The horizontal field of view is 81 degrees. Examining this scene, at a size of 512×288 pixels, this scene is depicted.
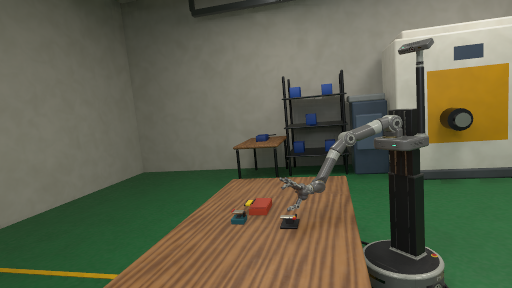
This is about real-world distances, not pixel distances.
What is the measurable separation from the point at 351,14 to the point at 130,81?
5777mm

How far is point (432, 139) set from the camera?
5133 millimetres

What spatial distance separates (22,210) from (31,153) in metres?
0.980

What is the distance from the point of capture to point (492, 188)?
14.791 feet

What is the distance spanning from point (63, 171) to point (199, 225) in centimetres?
512.9

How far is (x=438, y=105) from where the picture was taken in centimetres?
503.7

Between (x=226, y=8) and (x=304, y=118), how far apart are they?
307.2cm

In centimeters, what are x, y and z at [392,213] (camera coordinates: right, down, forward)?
(111.6, 56.8, 244.8)

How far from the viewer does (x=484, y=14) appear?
599.4 cm

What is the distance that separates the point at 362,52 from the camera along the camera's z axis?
6.617 metres

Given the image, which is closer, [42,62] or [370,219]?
[370,219]

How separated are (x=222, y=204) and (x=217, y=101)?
17.730ft

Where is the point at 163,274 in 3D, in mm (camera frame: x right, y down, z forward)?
(-450, 634, 1456)

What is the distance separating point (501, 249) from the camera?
2.829 metres

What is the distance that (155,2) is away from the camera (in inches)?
298.13

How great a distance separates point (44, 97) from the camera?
5578 mm

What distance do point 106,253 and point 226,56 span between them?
5.249 meters

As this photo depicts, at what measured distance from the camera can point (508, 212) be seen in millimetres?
3622

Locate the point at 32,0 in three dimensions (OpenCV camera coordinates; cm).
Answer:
(-407.5, -261.6, 545.8)

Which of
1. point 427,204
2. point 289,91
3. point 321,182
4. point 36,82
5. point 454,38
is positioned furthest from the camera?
point 289,91

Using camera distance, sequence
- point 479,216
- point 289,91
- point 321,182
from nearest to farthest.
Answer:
point 321,182 → point 479,216 → point 289,91

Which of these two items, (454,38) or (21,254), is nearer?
(21,254)
